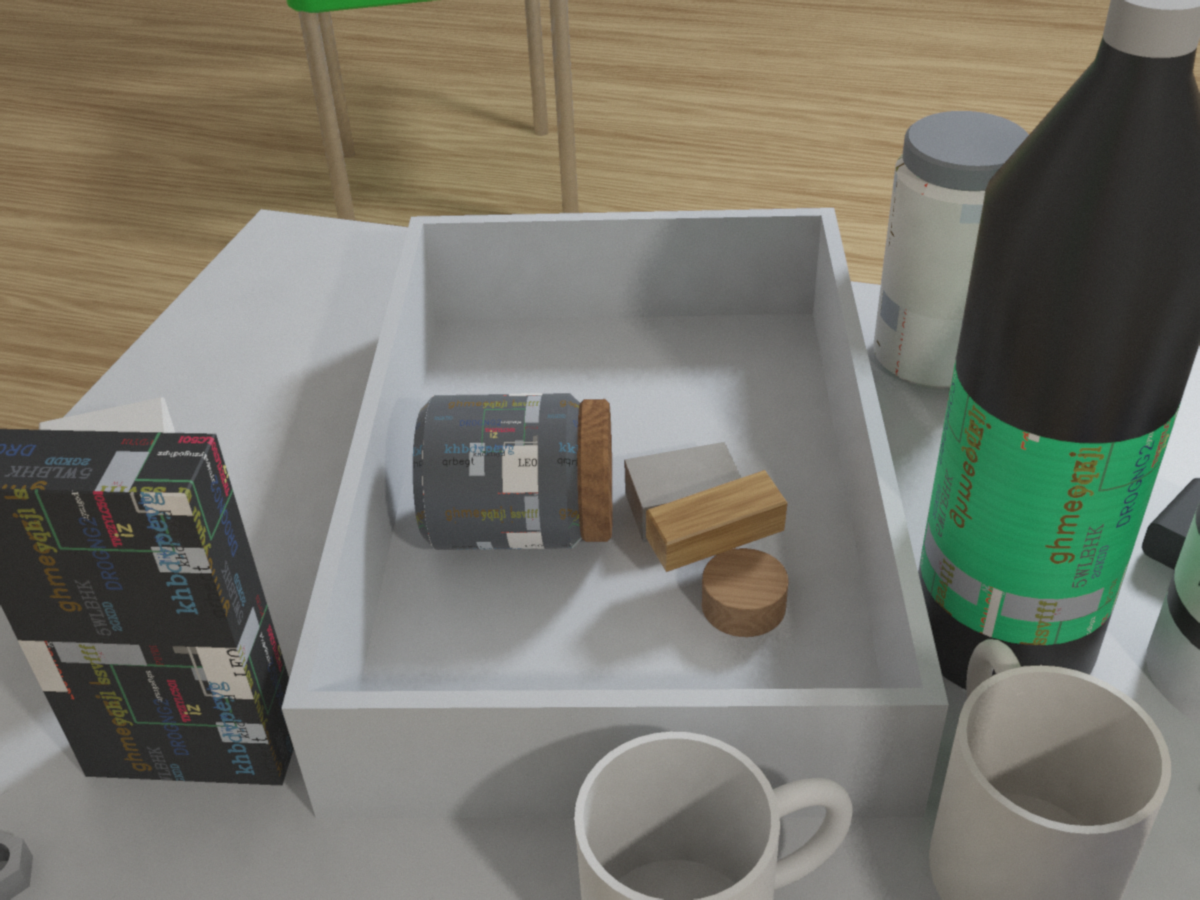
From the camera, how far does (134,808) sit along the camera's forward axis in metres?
0.561

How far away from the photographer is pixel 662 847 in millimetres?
522

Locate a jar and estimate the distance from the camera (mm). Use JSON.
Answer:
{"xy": [513, 471], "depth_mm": 618}

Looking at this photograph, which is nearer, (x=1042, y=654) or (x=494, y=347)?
(x=1042, y=654)

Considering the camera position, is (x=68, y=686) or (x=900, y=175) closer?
(x=68, y=686)

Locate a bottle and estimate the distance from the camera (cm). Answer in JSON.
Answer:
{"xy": [1071, 354], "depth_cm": 46.4}

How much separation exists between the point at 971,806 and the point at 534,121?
2.200 meters

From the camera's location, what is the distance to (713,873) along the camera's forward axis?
52.3 cm

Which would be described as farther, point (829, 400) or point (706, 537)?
point (829, 400)

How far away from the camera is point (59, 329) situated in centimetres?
206.9

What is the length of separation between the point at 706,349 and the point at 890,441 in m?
0.134

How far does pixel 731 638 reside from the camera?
2.031 ft

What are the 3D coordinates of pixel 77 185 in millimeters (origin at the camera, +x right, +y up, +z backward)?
(-992, 502, -2439)

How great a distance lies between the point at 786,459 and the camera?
0.718 metres

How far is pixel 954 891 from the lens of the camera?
0.502 m

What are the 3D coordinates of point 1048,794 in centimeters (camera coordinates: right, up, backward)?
(18.8, -14.5, -53.9)

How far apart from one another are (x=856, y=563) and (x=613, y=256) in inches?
10.28

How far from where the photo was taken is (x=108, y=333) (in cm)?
205.5

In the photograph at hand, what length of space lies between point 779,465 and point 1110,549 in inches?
8.57
